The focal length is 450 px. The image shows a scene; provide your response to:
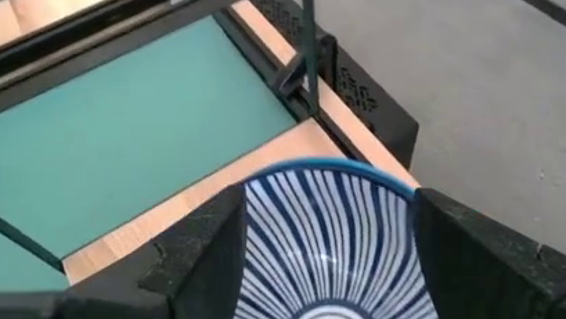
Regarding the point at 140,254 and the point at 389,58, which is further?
the point at 389,58

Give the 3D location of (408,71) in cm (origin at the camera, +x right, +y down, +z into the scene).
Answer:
(42.3, -29.5, 147.5)

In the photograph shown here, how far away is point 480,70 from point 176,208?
1407 millimetres

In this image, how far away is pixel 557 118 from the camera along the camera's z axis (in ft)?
4.407

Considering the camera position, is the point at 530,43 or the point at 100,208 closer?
the point at 100,208

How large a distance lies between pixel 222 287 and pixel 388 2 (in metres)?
1.754

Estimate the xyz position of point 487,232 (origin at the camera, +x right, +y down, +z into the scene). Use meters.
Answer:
(0.036, 0.013, 0.078)

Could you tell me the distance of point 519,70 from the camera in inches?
57.30

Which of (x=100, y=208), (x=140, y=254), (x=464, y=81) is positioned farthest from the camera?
(x=464, y=81)

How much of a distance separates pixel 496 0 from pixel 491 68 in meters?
0.361

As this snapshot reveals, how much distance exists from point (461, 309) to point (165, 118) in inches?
13.95

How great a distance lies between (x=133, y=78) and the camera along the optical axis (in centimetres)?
42.6

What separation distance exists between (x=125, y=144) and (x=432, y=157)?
107.1 centimetres

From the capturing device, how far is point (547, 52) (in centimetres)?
148.9

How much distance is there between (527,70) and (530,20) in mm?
255

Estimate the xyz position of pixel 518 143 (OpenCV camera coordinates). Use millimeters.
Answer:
(695, -48, 1304)

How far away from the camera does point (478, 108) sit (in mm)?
1380

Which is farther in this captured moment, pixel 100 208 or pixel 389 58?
pixel 389 58

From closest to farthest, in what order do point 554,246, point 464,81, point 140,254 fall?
point 140,254 → point 554,246 → point 464,81

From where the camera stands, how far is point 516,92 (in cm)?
140.4

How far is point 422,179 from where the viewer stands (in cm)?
126.0

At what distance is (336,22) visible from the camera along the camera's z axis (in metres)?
1.622

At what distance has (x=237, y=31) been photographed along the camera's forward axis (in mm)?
440
